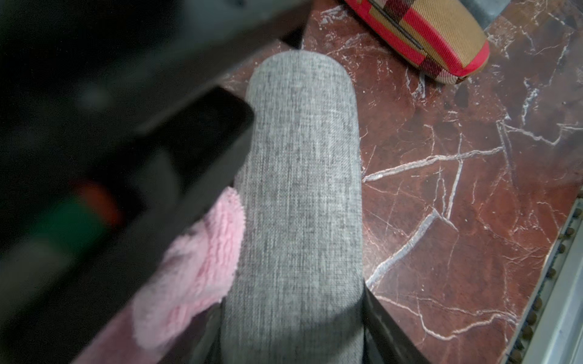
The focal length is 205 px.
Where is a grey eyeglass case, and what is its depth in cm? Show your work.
Location: (299, 205)
Endpoints: (243, 207), (361, 207)
Span in the image = 361 - 243 = 118 px
Actual span ≈ 5.4 cm
Distance from the camera = focal length · actual span / span in the image = 205 · 5.4 / 118 = 9.4 cm
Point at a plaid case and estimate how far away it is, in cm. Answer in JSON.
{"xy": [426, 34], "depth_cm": 15.3}
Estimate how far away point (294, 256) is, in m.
0.085
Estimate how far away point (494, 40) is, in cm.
22.1
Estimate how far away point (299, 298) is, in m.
0.081
